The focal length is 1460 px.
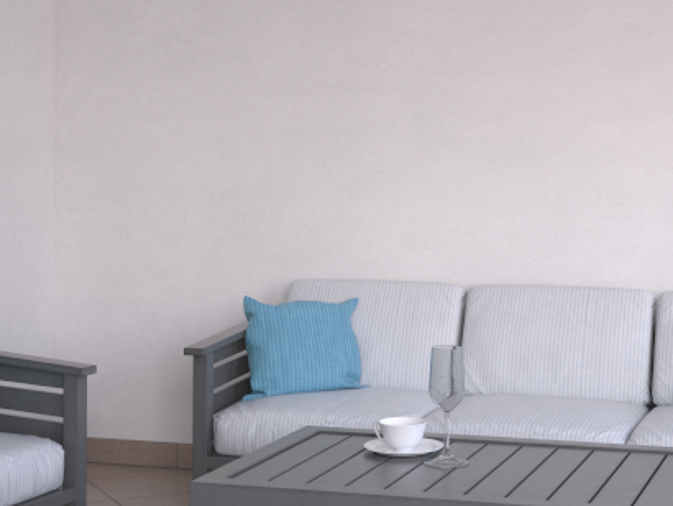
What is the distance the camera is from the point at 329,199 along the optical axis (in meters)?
5.48

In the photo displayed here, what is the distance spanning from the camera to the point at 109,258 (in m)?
5.82

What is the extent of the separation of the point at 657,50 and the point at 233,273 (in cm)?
182

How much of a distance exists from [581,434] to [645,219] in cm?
101

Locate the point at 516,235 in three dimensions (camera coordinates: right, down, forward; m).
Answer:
(0.65, -0.06, 5.23)

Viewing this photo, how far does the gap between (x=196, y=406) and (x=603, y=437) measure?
133 cm

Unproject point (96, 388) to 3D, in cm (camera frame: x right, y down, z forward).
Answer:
(-93, 52, 588)

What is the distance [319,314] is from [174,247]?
87 cm

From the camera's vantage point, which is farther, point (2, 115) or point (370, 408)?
point (2, 115)

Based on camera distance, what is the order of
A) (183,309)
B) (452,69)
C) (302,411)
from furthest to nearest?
(183,309) → (452,69) → (302,411)

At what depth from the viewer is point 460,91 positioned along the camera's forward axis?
5272 millimetres

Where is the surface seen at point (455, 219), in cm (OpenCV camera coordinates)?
(43, -12, 531)

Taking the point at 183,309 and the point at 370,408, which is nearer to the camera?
the point at 370,408

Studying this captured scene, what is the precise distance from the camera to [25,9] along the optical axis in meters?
5.64

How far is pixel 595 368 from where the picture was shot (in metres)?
4.85

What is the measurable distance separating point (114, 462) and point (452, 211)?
66.8 inches

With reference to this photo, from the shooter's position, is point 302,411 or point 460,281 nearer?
point 302,411

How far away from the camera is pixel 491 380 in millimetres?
4973

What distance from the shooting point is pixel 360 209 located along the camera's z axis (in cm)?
544

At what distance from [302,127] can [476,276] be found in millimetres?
871

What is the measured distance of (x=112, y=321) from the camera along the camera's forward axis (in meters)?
5.84

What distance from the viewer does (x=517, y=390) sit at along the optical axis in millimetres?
4932

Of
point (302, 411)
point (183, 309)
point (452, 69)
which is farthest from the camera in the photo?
point (183, 309)
